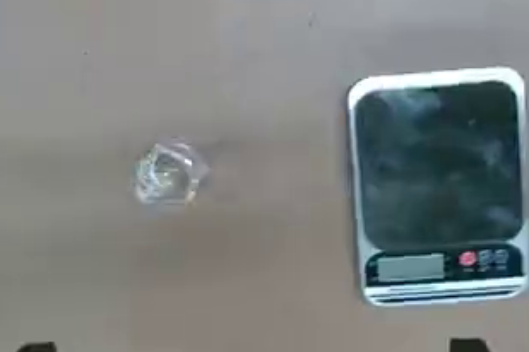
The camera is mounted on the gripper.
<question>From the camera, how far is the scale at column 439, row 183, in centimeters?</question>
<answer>56.4 centimetres.</answer>
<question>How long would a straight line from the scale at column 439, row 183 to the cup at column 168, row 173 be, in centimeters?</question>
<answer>23.7 centimetres.</answer>
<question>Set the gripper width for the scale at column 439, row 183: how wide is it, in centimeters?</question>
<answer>14.6 centimetres.</answer>
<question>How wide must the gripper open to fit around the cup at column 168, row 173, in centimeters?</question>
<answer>6.4 centimetres.</answer>
